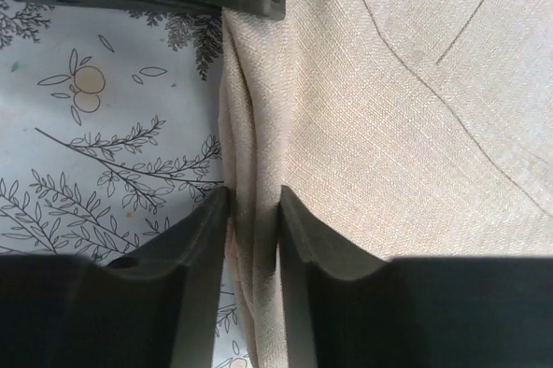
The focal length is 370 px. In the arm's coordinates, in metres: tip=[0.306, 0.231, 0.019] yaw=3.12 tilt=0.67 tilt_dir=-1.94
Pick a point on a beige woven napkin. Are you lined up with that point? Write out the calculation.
Beige woven napkin: pixel (396, 101)
Spot straight below the gripper: (251, 195)
Error right in the picture: about 0.066 m
Error up in the picture: about 0.035 m
Picture right, in the arm's axes = (cos(yaw), sin(yaw)) = (cos(3.12), sin(3.12)) = (-1.000, 0.022)
Picture up, in the arm's axes = (-sin(yaw), cos(yaw)) = (-0.022, -1.000)
Move = error right * picture right + error up * picture up = 0.066 * (-1.000, 0.022) + 0.035 * (-0.022, -1.000) = (-0.067, -0.034) m
Target = tip + move = (0.306, 0.231) + (-0.067, -0.034) = (0.239, 0.197) m
Length of the move = sqrt((-0.067)^2 + (-0.034)^2) = 0.075 m
Lined up (within 0.02 m)? 0.075 >= 0.02, so no
